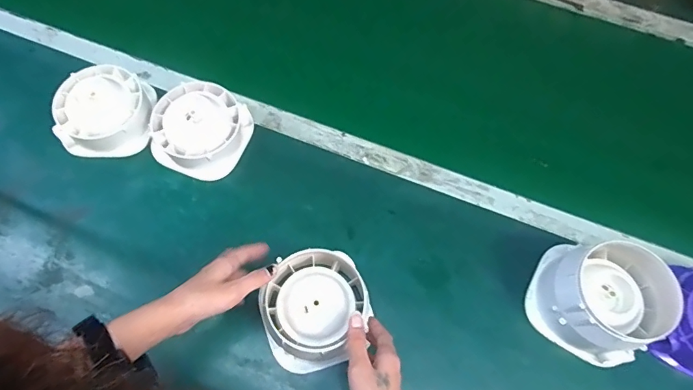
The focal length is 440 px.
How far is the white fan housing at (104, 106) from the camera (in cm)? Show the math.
Edges: (51, 105), (155, 105)
Physical size ~ 15.8 cm
Size in the image = 155 - 51 = 104 px
Distance = focal length * physical size / size in the image = 440 * 15.8 / 104 = 66.8 cm
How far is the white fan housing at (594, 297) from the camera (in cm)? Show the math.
Edges: (524, 303), (683, 303)
Physical size ~ 19.7 cm
Size in the image = 683 - 524 = 159 px
Distance = focal length * physical size / size in the image = 440 * 19.7 / 159 = 54.5 cm
